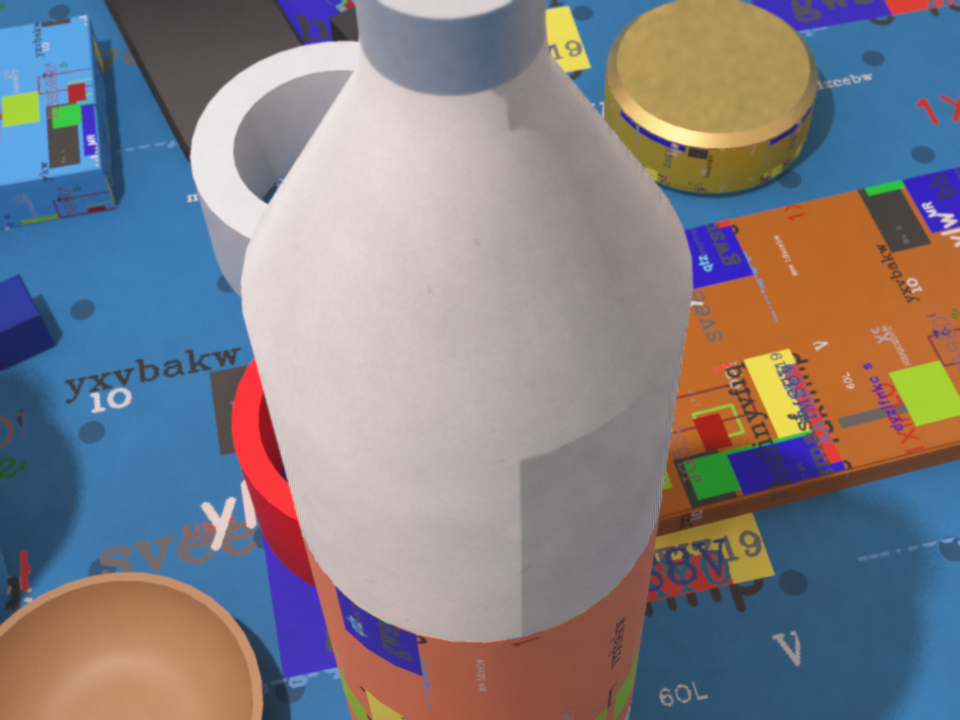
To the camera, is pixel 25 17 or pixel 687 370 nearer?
pixel 687 370

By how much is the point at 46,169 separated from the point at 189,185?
58 mm

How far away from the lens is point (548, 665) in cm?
34.7

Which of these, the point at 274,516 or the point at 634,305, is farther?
the point at 274,516

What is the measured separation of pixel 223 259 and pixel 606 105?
16.9 cm

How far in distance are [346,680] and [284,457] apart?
0.365 ft

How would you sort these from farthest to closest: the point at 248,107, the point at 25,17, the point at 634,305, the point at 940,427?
1. the point at 25,17
2. the point at 248,107
3. the point at 940,427
4. the point at 634,305

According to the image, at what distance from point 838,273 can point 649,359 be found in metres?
0.310

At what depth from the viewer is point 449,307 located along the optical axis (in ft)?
0.822

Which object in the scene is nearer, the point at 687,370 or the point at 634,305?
the point at 634,305

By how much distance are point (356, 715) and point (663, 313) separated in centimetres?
19.4

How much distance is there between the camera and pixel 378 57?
23.0 centimetres

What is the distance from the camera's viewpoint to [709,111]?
1.905 ft

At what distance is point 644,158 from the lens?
595 mm

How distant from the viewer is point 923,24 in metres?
0.655

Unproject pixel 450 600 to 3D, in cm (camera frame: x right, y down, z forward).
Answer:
(-0.6, 5.1, 31.2)

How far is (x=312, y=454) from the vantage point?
28.5 cm

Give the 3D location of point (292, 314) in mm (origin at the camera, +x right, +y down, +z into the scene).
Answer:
(-34, -8, 268)

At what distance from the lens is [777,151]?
587mm

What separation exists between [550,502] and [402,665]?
8.7 cm

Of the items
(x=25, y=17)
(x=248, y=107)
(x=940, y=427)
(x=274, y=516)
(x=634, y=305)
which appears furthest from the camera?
(x=25, y=17)

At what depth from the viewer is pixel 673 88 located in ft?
1.930

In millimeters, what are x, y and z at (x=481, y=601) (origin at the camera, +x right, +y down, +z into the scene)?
(0, 51, 311)
